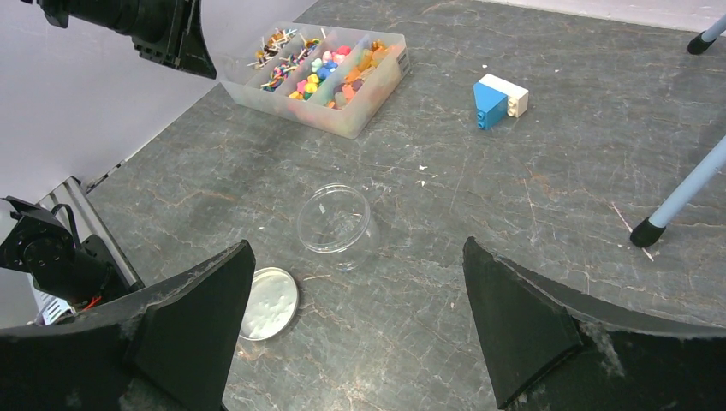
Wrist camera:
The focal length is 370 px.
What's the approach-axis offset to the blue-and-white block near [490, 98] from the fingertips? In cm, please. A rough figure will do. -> 32 centimeters.
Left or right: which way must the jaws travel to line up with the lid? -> Left.
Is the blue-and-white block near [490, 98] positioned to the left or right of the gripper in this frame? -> Right.
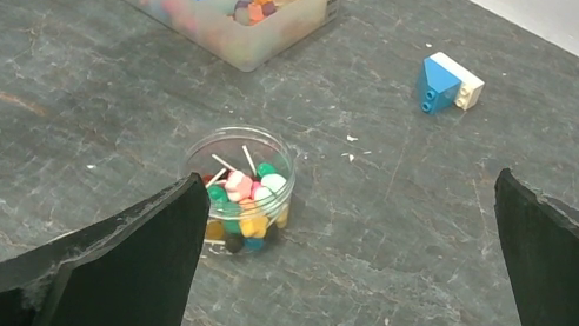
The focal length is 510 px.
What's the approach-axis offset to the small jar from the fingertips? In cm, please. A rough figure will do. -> 18 centimeters.
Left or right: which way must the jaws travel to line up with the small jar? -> Left.
